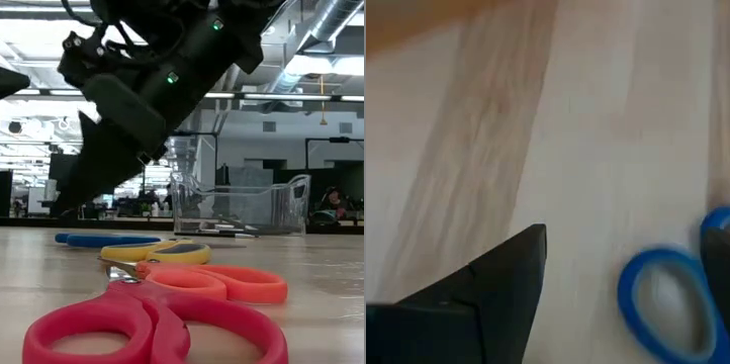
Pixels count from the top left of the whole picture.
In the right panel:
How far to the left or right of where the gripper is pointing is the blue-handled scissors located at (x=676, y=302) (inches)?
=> right: 1.0
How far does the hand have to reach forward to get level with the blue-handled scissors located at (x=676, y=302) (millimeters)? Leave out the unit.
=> 19
